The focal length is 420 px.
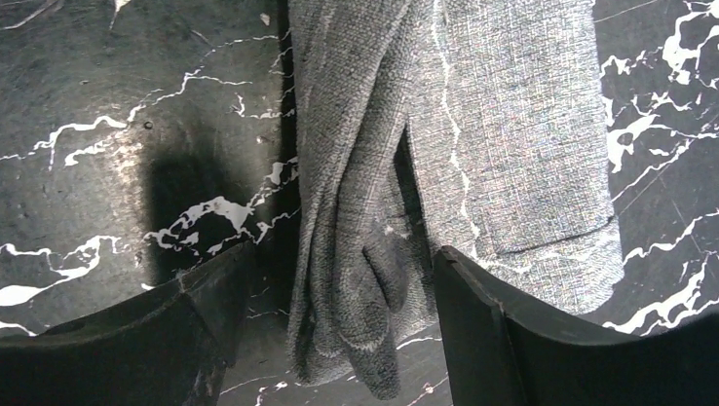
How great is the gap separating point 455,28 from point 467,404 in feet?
0.390

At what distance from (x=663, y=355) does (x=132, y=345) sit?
7.5 centimetres

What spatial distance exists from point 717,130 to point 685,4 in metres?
0.066

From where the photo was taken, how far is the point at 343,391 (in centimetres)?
17.6

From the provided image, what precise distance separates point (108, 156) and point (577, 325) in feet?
0.454

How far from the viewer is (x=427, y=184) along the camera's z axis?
14.7 centimetres

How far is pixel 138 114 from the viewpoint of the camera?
13.5cm

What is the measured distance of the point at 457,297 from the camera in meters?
0.113

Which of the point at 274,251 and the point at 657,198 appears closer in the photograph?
the point at 274,251

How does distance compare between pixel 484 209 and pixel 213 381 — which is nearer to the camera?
pixel 213 381

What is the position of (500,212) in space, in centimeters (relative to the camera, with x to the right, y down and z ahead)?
(5.3, 0.4, 15.9)

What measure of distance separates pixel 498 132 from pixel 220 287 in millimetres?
109

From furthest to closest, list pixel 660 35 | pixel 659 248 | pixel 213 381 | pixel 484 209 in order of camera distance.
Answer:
pixel 659 248
pixel 660 35
pixel 484 209
pixel 213 381

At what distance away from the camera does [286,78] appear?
0.145 metres

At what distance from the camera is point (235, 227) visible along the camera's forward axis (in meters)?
0.150

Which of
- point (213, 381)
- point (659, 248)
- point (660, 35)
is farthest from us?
point (659, 248)

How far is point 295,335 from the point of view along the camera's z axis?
0.443ft

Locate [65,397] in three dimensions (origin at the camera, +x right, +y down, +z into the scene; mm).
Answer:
(-39, 26, 56)

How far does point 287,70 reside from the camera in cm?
14.5

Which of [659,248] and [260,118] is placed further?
[659,248]

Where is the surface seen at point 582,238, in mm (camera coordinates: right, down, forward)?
(84, 13, 157)

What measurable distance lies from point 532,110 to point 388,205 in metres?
0.063

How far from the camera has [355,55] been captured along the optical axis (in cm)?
11.2
